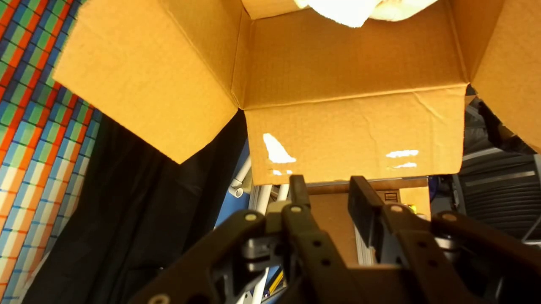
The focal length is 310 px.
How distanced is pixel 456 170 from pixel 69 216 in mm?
721

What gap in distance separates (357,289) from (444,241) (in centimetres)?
4.1

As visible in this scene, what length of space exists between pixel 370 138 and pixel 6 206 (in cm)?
63.7

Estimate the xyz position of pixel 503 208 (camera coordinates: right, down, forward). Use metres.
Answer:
(1.322, 0.312, 1.769)

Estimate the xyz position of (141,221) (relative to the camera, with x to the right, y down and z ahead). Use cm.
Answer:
(-26.2, 13.6, 62.3)

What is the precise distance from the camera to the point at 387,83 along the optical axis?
0.376 metres

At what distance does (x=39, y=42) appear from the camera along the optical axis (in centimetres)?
62.7

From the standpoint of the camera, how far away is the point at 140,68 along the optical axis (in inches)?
11.15

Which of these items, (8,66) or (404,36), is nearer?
(404,36)

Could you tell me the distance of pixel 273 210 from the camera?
0.129 metres

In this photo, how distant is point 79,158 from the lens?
684 mm

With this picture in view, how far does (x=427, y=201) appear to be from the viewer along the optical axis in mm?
1133

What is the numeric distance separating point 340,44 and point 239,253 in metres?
0.371

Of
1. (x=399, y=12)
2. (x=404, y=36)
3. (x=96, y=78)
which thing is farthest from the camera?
(x=404, y=36)

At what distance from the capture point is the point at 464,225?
118mm

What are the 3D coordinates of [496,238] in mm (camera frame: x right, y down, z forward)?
(79, 30, 109)

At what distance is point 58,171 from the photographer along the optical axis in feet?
2.114

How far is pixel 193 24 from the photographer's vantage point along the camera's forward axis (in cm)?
31.7

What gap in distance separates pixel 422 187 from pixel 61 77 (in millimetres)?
1018

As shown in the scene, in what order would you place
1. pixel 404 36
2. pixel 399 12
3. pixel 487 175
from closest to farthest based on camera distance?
1. pixel 399 12
2. pixel 404 36
3. pixel 487 175

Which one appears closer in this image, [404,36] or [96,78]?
[96,78]

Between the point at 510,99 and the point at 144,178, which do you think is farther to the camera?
the point at 144,178

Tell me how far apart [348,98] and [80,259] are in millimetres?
526
